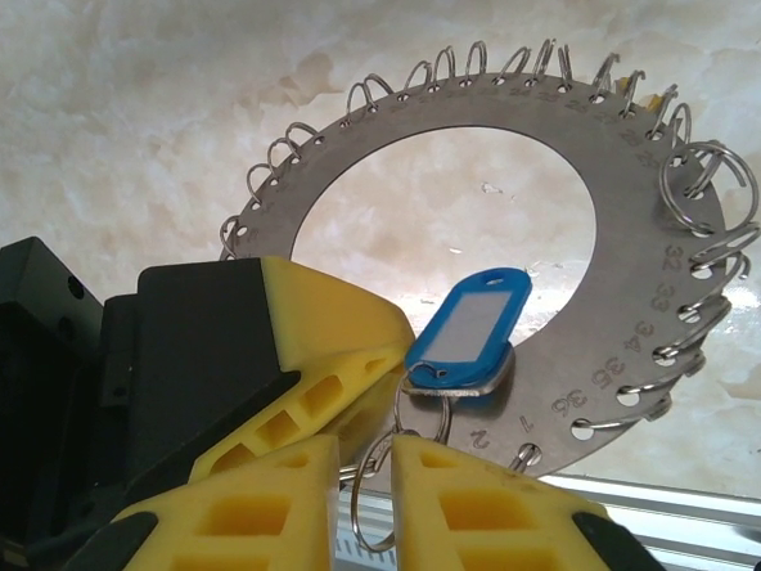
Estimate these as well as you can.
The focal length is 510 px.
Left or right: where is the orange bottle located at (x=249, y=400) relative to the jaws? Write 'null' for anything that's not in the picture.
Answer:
null
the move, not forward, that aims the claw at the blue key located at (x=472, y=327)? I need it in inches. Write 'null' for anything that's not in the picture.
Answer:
Right: 1.0 inches / up: 0.4 inches
